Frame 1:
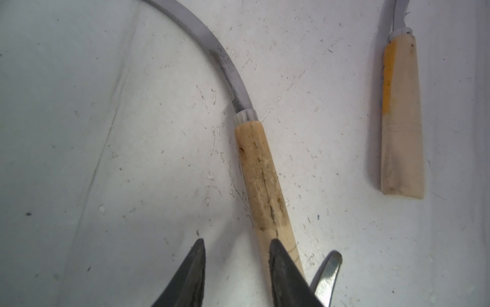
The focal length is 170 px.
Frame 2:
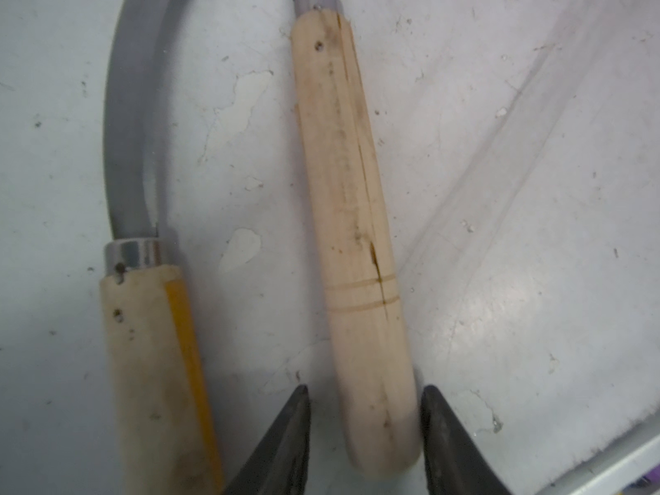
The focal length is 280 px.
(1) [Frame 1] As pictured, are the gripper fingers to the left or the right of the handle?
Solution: Left
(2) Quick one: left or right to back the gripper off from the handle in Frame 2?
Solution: Right
